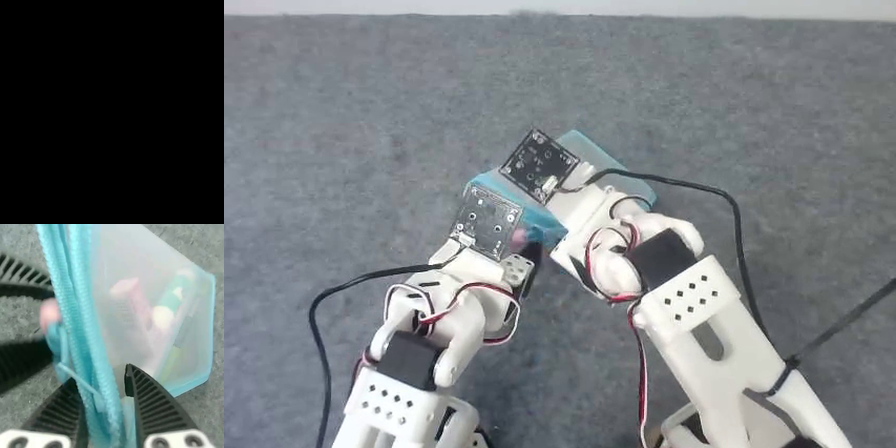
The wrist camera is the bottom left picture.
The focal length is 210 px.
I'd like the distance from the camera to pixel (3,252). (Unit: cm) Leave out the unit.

13.1

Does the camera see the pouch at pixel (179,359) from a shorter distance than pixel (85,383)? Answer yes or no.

no

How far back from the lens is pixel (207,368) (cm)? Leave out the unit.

24.1

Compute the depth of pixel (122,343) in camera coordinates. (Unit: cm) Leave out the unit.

19.9

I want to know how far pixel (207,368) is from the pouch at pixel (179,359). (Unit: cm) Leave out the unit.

4.3

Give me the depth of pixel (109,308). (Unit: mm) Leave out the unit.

197

